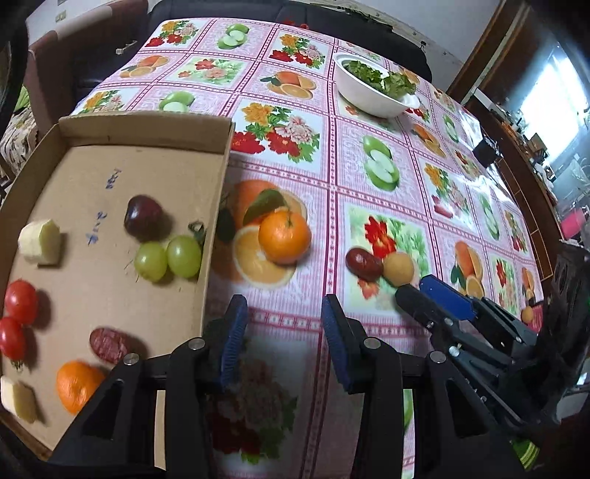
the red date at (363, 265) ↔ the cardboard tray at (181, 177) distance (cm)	15
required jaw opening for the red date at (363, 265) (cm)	2
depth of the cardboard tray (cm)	16
